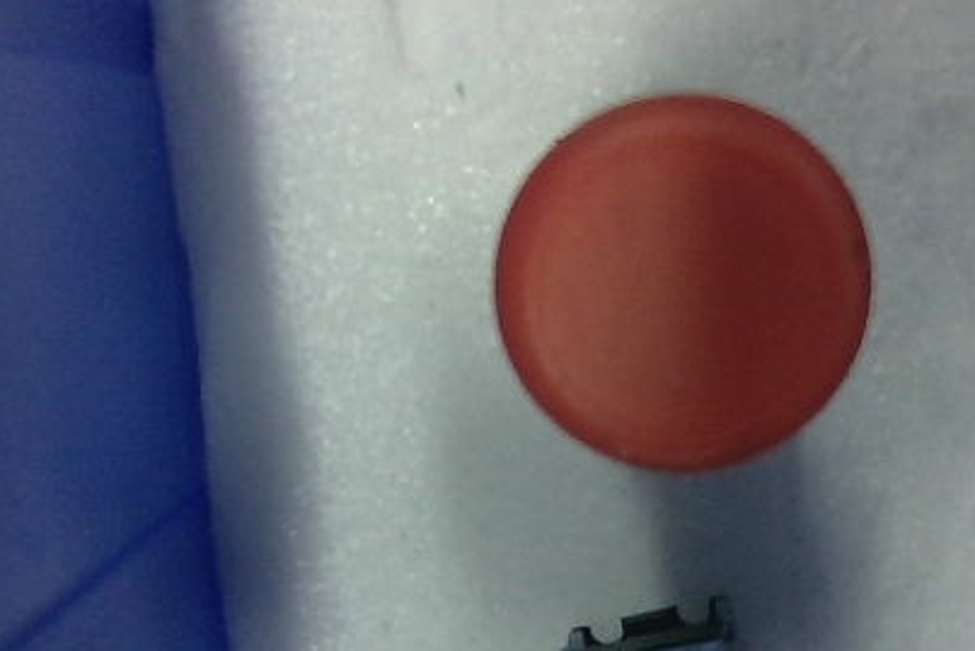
### Let me know whether the red button exceeds 20 millimeters in width.
A: No
B: Yes
B

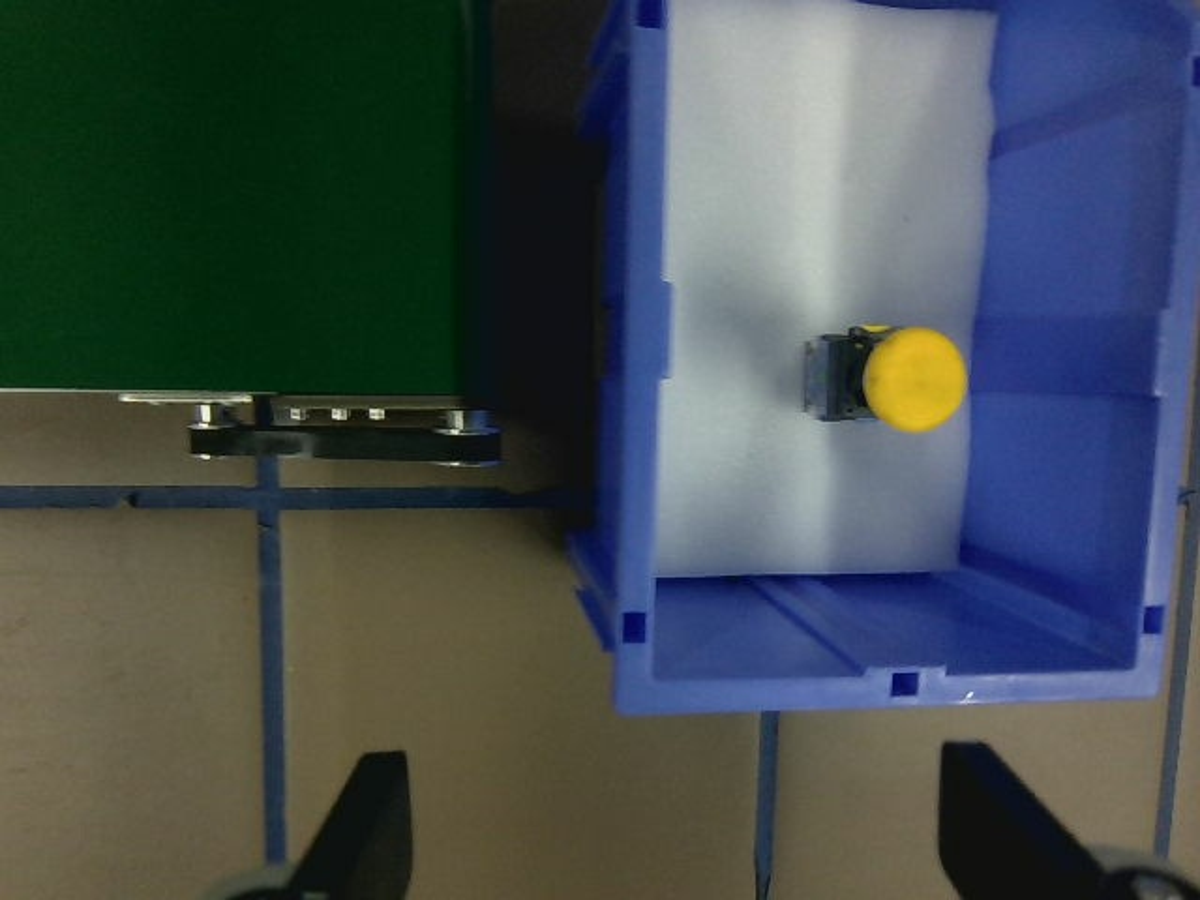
### Let me know whether the yellow button exceeds 70 millimeters in width.
A: Yes
B: No
B

